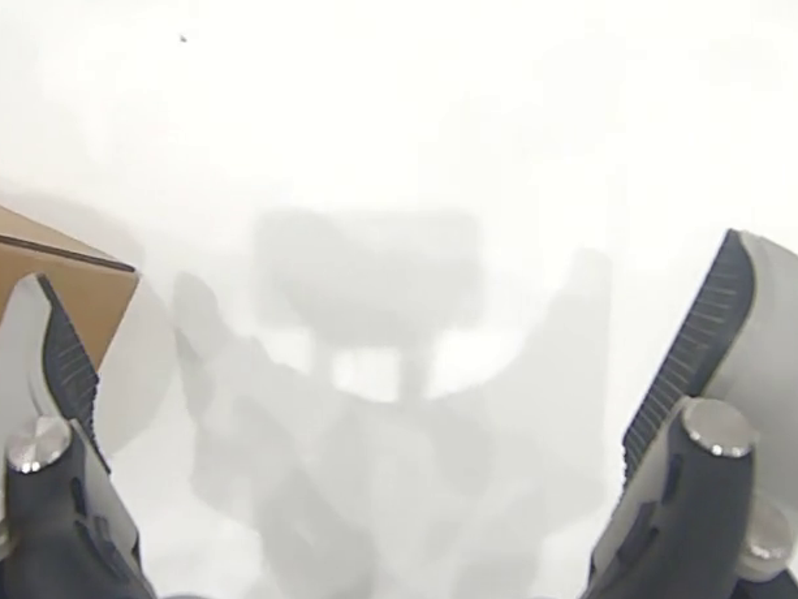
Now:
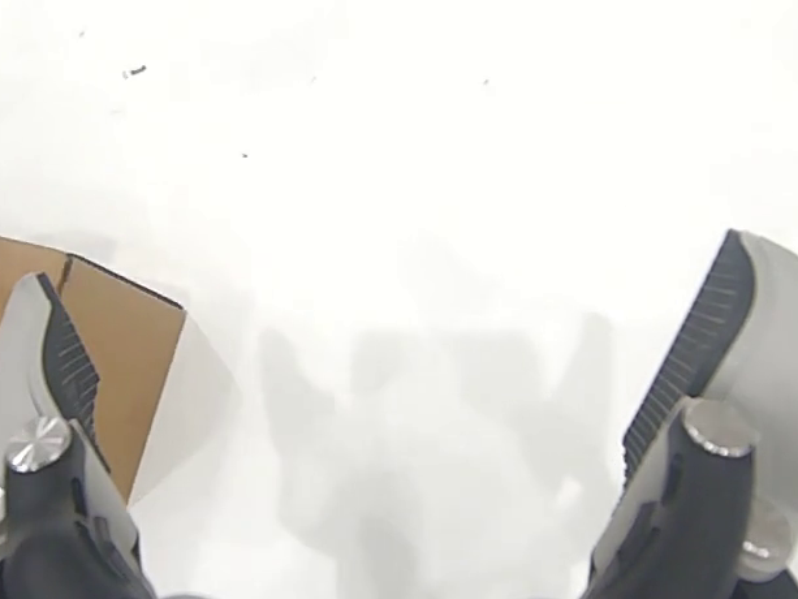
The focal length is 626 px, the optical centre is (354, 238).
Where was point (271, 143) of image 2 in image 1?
[221, 29]
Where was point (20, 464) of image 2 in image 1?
on the gripper
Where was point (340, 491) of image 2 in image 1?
[294, 493]
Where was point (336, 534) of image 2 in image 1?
[287, 544]
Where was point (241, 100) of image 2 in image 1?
out of view
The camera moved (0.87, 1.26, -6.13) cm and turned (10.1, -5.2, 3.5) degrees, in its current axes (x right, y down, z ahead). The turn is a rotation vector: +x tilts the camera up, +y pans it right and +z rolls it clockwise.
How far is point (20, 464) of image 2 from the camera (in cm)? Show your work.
Same point in image 1: it moves with the camera, so can't triangulate
Depth ≈ 7.6 cm
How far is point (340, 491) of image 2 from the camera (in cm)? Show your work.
Same point in image 1: (294, 493)
Lens distortion: small
Corrected for the turn = (294, 493) rotated by (-10.1, 5.2, -3.5) degrees = (369, 634)
Shift in y = 634 − 491 = 143 px
Pixels from centre = 634 − 238 = 396 px
Depth = (focal length × move down − pixels from centre × move ahead) / shift = (626 × 1.26 − 396 × (-6.13)) / 143 = (788.76 − (-2427.48)) / 143 = 3216.24 / 143 = 22.5 cm
